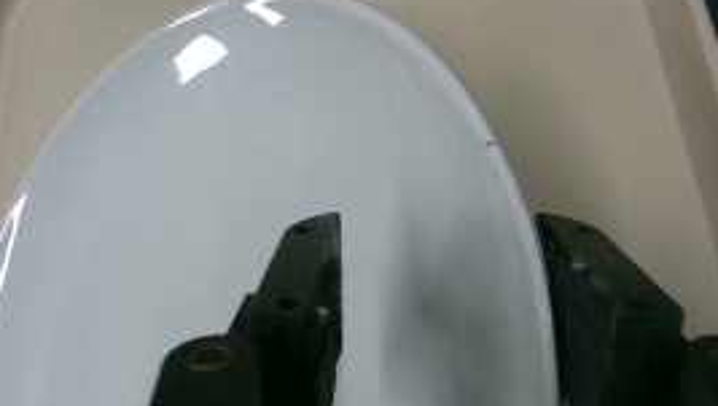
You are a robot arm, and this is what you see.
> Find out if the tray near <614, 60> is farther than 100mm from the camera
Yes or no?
Yes.
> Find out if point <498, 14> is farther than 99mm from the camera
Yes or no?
Yes.
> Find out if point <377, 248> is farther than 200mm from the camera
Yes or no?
No.
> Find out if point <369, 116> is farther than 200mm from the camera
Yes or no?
No.
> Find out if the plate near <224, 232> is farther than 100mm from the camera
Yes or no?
Yes.
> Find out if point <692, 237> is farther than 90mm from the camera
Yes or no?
Yes.
